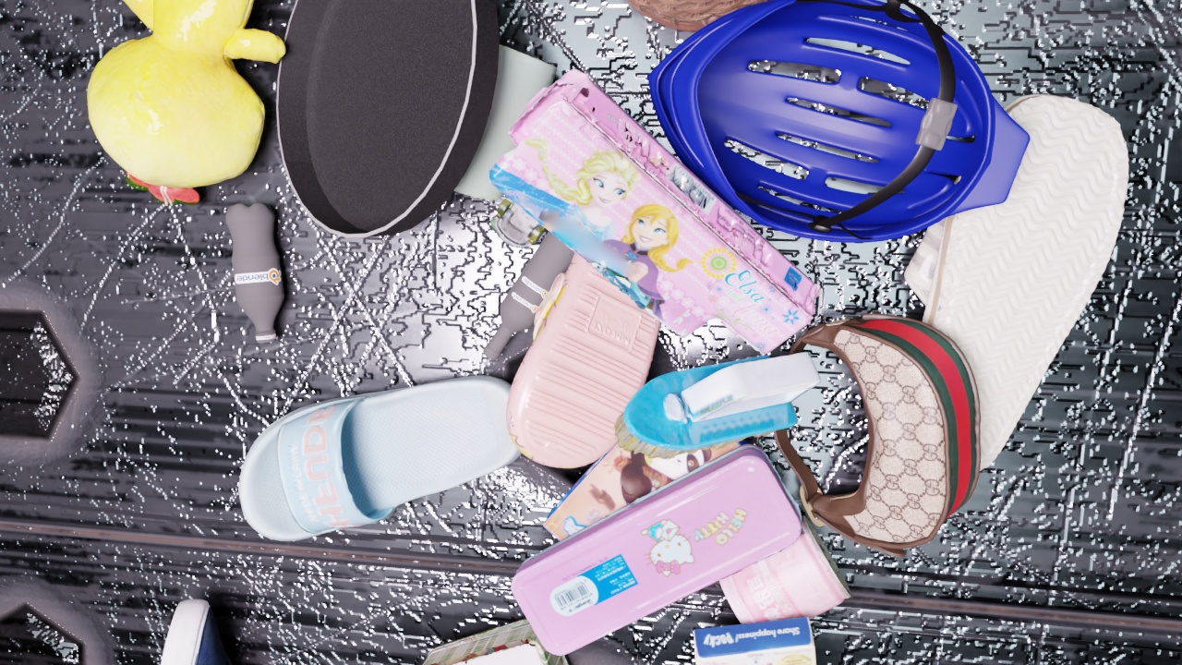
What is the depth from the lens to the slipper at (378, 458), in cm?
65.7
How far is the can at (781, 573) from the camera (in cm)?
62.4
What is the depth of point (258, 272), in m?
0.654
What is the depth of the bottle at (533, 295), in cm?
64.5
